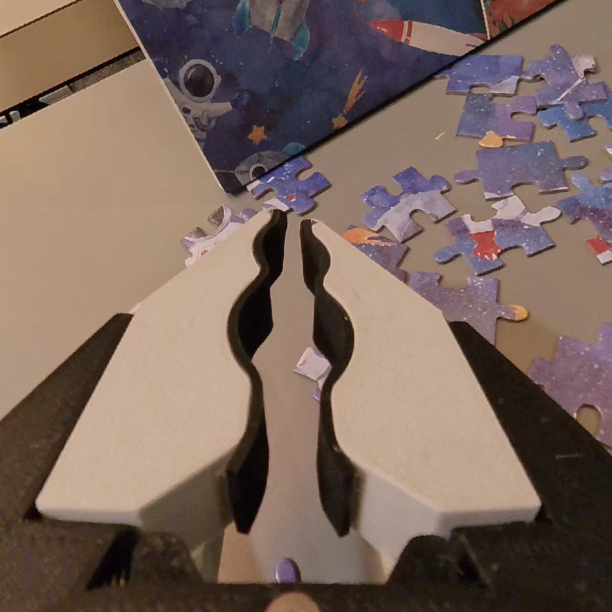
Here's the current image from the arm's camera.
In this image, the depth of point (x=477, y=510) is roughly 6.7 cm.
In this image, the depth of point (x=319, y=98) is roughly 22.7 cm.
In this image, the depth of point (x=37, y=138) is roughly 29.3 cm.
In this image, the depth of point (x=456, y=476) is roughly 7.0 cm.
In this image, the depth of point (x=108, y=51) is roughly 32.4 cm.
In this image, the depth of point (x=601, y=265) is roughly 18.3 cm.
